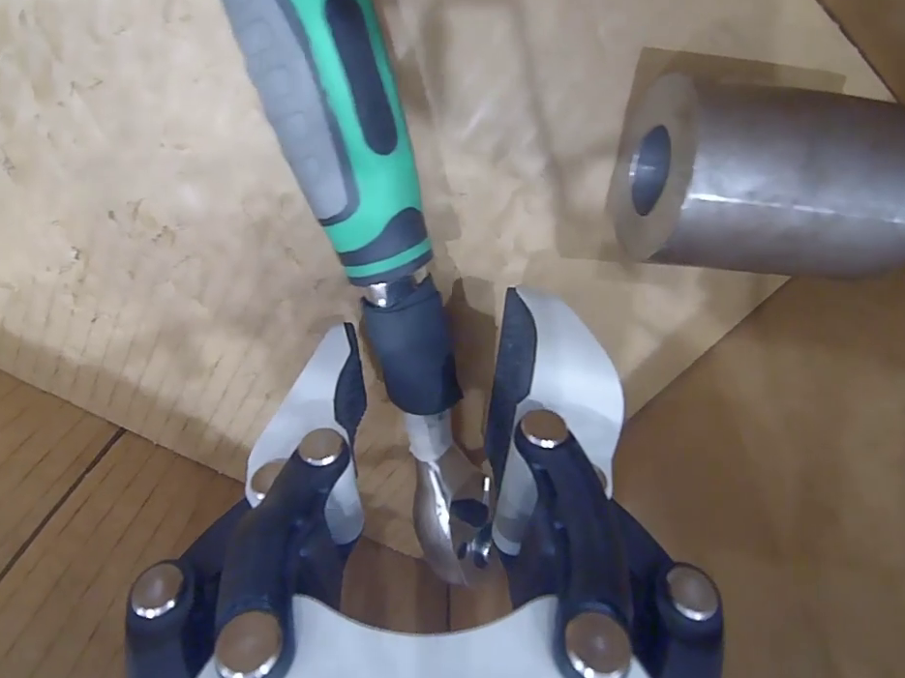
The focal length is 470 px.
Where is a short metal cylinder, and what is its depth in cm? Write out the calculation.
Position in the image: (771, 180)
Endpoints: (767, 273), (790, 89)
Apparent size = sqrt((790 - 767)^2 + (273 - 89)^2) = 185 px
Actual size: about 3.7 cm
Distance = focal length * actual size / apparent size = 470 * 3.7 / 185 = 9.4 cm
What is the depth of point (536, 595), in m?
0.074
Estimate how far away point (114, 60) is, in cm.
10.9
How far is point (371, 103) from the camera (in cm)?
9.0
